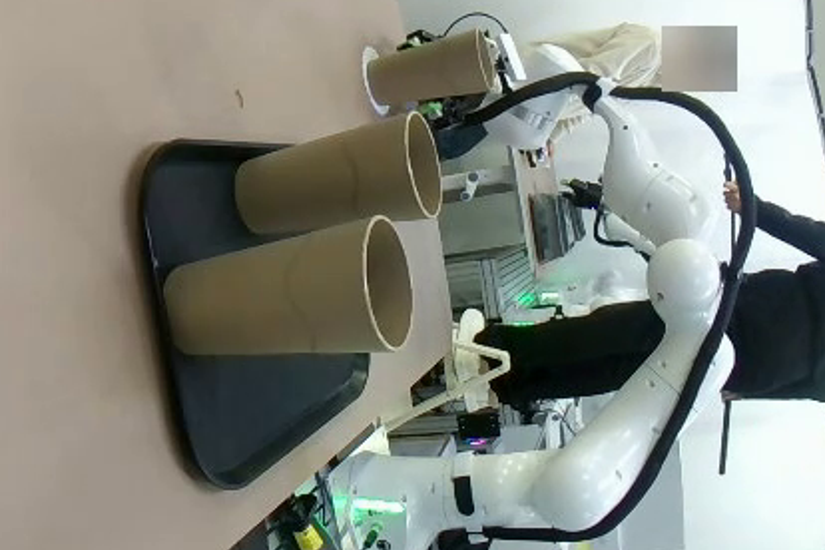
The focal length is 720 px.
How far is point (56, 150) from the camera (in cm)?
38.7
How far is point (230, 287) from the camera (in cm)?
44.1
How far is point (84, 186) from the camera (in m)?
0.41
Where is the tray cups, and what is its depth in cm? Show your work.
Location: (333, 182)
Endpoints: (235, 191), (439, 162)
Span in pixels = sqrt((439 - 235)^2 + (191 - 162)^2) = 206 px
Actual span ≈ 16.5 cm
Depth = focal length * actual span / span in pixels = 720 * 16.5 / 206 = 57.7 cm
